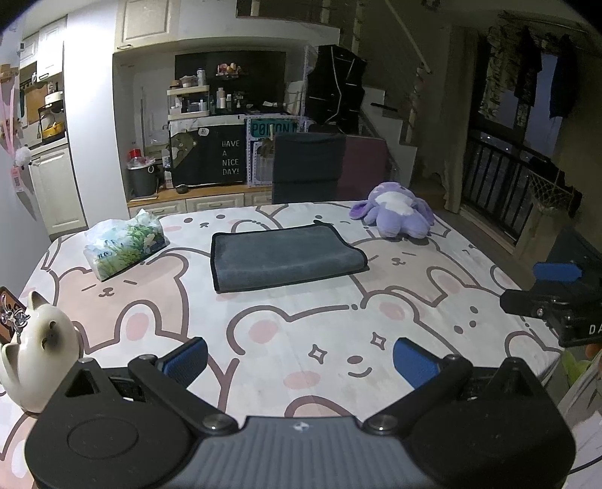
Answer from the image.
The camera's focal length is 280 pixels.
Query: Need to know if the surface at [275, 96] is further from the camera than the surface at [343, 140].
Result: yes
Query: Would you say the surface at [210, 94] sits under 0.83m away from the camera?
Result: no
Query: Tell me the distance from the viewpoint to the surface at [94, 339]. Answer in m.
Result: 0.37m
